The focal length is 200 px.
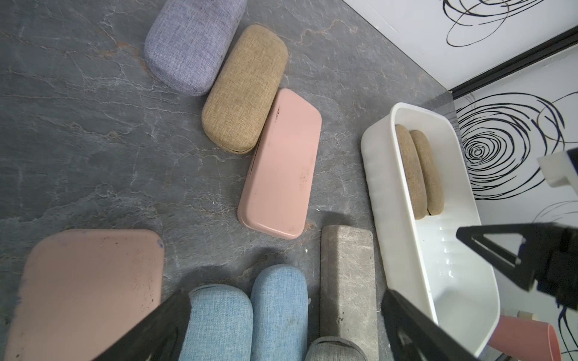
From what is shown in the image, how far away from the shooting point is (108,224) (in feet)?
0.515

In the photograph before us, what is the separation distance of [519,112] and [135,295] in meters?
0.944

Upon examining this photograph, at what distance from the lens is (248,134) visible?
20.3 cm

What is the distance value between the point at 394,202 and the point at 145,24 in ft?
1.142

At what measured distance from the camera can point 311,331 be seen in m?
0.231

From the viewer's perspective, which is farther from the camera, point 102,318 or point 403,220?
point 403,220

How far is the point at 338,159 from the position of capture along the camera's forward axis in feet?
1.030

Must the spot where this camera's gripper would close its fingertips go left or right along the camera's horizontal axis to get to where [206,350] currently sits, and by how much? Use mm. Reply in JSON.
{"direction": "left", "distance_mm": 58}

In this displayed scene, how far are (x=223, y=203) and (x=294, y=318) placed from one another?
4.84 inches

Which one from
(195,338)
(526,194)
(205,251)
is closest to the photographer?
(195,338)

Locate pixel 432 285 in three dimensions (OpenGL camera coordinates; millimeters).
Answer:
(274, -183, -382)

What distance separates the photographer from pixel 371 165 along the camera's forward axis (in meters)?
0.312

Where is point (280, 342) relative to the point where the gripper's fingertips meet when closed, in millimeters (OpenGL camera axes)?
(-6, -79, -78)

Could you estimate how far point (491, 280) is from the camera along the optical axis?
1.182 feet

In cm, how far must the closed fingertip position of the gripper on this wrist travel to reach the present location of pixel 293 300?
11.0

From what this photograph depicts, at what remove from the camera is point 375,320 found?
9.51 inches

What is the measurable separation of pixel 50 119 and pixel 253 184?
15.8cm

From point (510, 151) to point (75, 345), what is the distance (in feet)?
3.078

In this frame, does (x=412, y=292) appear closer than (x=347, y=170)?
Yes

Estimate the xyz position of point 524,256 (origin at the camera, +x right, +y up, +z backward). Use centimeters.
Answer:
(25.4, -7.4, -21.6)

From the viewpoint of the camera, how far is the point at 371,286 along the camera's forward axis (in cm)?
25.0

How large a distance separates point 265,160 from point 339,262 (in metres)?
0.136

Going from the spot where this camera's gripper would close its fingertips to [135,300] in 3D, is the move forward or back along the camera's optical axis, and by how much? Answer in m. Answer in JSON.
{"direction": "forward", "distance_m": 0.040}

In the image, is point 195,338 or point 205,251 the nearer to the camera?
point 195,338

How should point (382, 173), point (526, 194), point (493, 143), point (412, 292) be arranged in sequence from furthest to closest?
point (493, 143)
point (526, 194)
point (382, 173)
point (412, 292)

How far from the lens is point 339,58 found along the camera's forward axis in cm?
36.9

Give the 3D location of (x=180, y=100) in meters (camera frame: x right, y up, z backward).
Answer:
(-0.108, 0.077, -0.205)
